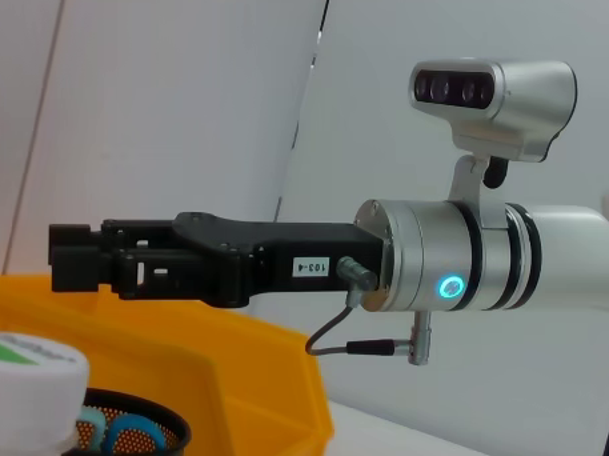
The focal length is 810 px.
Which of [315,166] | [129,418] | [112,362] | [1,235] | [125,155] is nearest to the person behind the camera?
[129,418]

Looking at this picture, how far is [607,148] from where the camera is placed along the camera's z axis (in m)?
0.804

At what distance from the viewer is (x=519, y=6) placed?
83.6 cm

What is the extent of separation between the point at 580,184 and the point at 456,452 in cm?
29.8

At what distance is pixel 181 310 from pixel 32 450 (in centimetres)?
43.6

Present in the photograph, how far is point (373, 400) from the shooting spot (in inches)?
35.06

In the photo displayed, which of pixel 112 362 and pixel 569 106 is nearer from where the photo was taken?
pixel 569 106

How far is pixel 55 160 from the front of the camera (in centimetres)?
57.6

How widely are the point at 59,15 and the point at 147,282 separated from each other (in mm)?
223

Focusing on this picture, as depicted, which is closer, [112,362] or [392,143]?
[112,362]

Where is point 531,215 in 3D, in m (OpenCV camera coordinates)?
(0.136, -0.008, 0.482)

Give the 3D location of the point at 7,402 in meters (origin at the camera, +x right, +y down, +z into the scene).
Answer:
(-0.062, 0.036, 0.174)

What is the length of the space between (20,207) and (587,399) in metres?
0.569

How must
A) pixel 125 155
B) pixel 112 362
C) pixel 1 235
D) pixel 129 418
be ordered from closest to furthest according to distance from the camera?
pixel 129 418 < pixel 112 362 < pixel 1 235 < pixel 125 155

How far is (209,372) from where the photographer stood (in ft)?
1.499

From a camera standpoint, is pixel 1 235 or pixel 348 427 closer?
pixel 1 235

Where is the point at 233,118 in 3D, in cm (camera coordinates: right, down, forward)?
(-6.8, -10.6, 78.8)

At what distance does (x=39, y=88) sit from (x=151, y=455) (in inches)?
11.36

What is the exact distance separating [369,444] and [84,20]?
45.7 centimetres

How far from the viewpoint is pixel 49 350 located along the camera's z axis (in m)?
0.193

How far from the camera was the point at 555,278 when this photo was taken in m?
0.480

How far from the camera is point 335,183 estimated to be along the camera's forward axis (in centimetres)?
90.9

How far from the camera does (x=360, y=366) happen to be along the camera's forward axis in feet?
2.945
